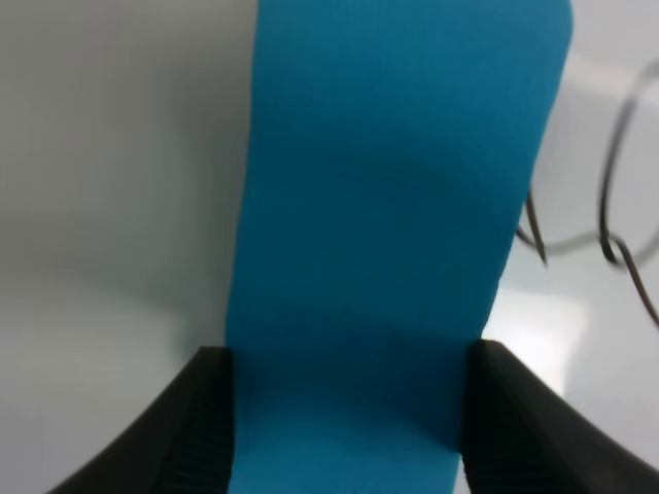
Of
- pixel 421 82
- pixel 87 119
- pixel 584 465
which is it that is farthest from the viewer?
pixel 87 119

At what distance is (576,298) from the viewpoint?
15.9cm

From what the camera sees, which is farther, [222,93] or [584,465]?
[222,93]

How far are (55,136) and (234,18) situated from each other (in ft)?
0.154

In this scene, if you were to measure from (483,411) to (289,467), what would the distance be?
4.0 centimetres

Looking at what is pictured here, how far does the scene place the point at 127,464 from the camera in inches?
3.11

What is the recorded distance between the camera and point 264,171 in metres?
0.107

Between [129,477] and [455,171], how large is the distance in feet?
0.229

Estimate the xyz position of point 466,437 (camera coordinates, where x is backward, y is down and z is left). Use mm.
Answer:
(-115, 35, -26)

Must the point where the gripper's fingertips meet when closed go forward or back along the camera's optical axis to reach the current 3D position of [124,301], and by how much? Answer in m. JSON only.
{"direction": "forward", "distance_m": 0.029}

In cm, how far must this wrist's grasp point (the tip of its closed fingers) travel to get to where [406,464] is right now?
1.6

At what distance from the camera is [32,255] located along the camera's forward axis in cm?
14.4

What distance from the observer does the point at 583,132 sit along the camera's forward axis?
14.8cm

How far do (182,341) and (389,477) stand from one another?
0.060 meters

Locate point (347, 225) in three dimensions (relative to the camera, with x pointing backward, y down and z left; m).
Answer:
(-0.110, -0.004, -0.004)

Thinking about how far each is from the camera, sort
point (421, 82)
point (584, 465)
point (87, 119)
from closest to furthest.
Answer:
1. point (584, 465)
2. point (421, 82)
3. point (87, 119)

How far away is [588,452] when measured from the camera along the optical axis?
0.264 ft

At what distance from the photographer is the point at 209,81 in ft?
0.446

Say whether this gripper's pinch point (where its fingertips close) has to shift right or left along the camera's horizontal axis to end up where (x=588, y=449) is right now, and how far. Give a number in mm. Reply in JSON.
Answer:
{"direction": "right", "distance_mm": 29}

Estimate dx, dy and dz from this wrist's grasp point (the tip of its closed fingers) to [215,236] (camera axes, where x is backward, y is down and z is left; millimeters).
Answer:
(-26, -34, 31)

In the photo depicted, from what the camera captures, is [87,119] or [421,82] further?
[87,119]

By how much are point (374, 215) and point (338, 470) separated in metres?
0.051

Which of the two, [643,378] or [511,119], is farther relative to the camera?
[643,378]

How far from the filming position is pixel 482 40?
10.2 cm

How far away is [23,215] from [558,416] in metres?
0.119

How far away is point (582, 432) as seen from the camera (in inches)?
3.36

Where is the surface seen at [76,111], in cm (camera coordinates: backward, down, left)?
(-13.6, -3.0, 5.4)
